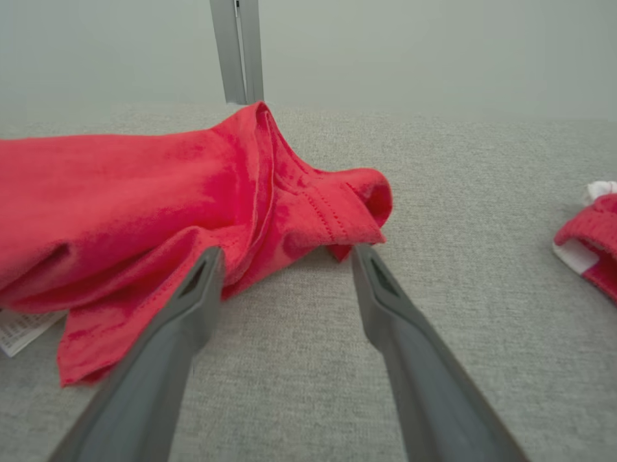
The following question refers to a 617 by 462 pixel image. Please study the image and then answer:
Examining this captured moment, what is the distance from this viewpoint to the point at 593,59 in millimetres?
520

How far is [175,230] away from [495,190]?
0.19 m

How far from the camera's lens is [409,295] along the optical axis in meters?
0.15

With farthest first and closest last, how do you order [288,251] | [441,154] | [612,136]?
[612,136]
[441,154]
[288,251]

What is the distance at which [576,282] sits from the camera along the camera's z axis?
0.527ft

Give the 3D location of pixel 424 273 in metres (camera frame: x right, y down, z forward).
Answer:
(0.055, 0.020, 0.158)

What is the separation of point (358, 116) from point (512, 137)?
12.3 centimetres

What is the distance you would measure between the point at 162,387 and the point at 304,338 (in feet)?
0.25

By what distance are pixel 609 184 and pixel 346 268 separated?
150mm

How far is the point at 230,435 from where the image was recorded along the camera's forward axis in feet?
0.35

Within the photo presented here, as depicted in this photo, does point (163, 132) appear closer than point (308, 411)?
No

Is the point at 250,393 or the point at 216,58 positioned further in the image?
the point at 216,58

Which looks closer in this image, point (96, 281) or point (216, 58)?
point (96, 281)

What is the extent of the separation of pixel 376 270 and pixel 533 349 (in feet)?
0.29

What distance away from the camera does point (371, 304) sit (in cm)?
8.6

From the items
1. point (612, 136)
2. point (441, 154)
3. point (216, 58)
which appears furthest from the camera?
point (216, 58)

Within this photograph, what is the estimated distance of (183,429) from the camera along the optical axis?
105mm

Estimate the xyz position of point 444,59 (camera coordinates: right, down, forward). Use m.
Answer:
(0.218, -0.278, 0.534)

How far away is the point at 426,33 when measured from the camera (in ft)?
1.67

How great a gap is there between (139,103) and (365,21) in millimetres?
379

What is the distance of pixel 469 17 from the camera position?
48.9 centimetres

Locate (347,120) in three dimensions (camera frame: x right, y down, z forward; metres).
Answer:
(0.032, -0.094, 0.277)

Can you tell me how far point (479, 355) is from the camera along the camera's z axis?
0.13 m
